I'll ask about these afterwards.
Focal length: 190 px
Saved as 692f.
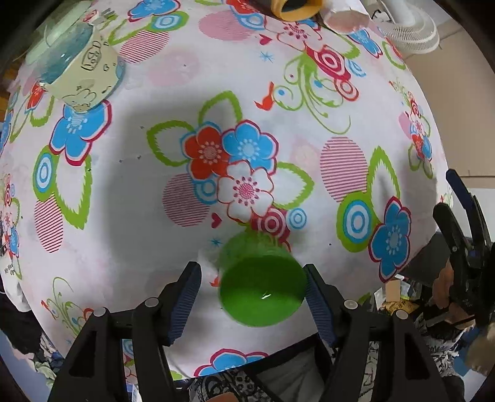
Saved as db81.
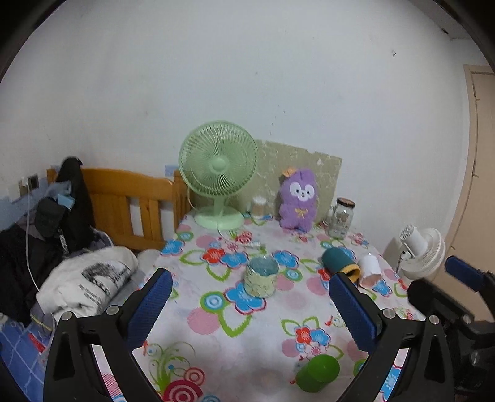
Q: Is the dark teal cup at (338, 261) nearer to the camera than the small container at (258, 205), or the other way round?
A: dark teal cup
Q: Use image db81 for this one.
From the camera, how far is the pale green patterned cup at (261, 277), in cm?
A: 32.9
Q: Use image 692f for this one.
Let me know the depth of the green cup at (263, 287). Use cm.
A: 9.0
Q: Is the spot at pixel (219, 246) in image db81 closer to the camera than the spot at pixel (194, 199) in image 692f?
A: No.
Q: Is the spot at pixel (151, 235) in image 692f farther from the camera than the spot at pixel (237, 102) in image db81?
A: No.
